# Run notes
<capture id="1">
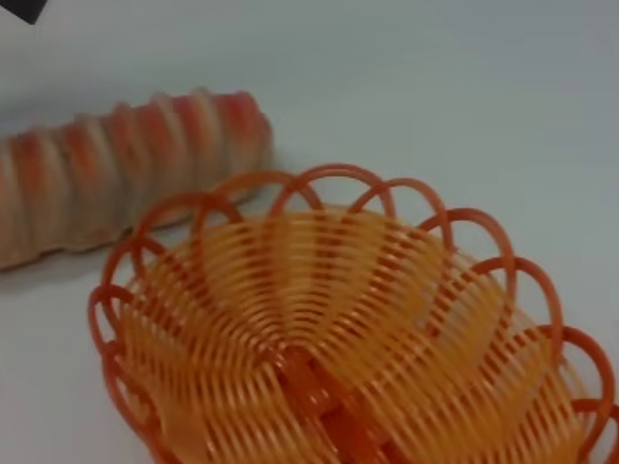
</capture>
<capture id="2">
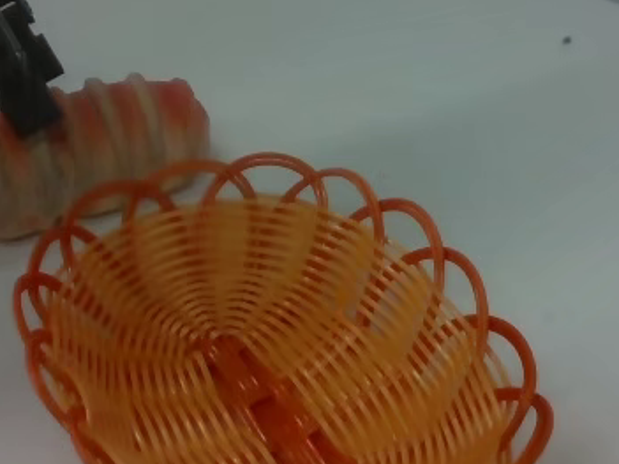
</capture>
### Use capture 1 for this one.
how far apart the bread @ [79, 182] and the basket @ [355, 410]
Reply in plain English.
Roughly 149 millimetres.

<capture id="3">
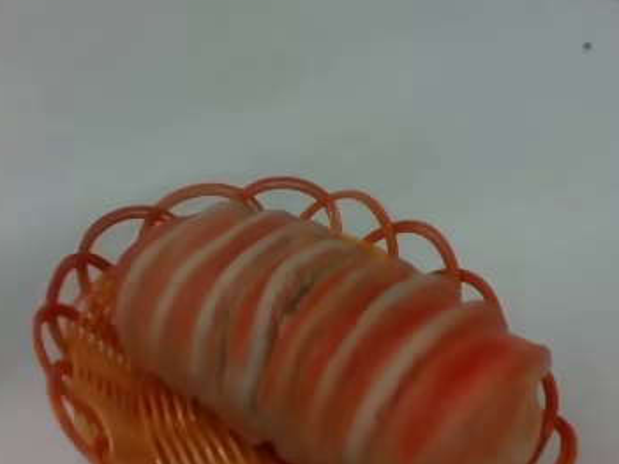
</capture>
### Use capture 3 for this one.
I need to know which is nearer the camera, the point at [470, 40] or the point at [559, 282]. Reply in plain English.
The point at [559, 282] is closest.

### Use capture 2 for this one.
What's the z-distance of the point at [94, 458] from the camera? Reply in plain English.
Its depth is about 267 millimetres.

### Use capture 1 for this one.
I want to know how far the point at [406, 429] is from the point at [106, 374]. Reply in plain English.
Looks like 90 millimetres.

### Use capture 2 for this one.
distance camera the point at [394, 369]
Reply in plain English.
Looks like 323 millimetres.

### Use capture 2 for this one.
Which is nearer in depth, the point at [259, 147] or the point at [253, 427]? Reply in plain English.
The point at [253, 427], by the look of it.

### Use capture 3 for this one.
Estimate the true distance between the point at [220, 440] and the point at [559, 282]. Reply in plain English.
Just about 147 millimetres.

